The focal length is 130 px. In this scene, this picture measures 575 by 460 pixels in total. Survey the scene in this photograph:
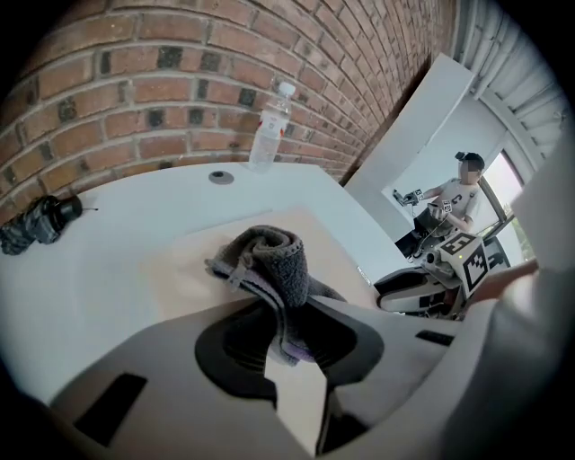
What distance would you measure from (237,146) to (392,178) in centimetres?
98.5

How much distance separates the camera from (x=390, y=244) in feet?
1.438

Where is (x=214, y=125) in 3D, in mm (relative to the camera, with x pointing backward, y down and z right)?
(-249, -246, -168)

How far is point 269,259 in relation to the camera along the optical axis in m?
0.079

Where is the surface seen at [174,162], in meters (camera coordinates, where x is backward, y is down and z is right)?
(-0.251, -0.164, -0.267)

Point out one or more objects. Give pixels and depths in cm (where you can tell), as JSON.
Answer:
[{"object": "cloth", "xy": [269, 260], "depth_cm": 7.9}, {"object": "board", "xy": [180, 270]}]

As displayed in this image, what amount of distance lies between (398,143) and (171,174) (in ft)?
3.874

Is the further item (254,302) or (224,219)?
(224,219)

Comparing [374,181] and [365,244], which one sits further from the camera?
[374,181]

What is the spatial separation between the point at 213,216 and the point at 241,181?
127mm

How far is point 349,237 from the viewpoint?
354 millimetres

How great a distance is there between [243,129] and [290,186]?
20.4 cm

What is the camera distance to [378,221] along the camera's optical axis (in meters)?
0.934

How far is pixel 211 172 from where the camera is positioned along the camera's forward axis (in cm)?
28.5

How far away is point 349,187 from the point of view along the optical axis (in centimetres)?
100.5

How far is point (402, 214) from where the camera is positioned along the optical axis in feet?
2.620

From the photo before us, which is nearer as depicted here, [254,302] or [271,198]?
[254,302]

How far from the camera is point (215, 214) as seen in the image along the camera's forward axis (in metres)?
0.229
